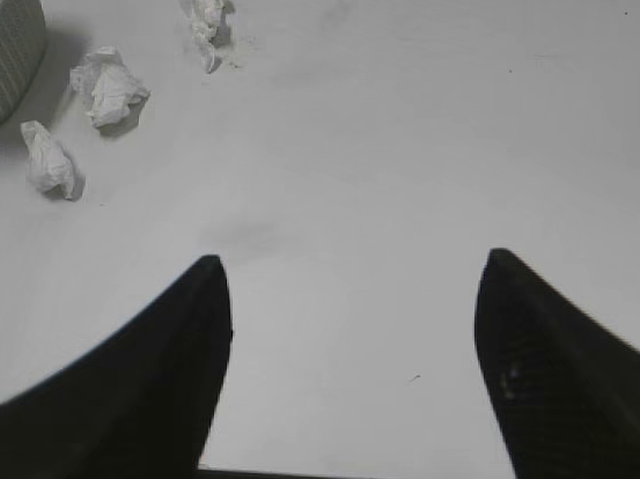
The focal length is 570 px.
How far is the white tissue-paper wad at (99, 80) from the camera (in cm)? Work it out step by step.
Real span ≈ 5.7 cm
Opposite edges: (83, 59), (127, 116)
Apparent span = sqrt((127 - 83)^2 + (116 - 59)^2) = 72 px
Distance from the camera = focal length * real span / apparent span = 570 * 5.7 / 72 = 45.1 cm
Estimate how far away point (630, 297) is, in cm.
33.3
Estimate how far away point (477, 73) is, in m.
0.444
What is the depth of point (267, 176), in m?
0.400
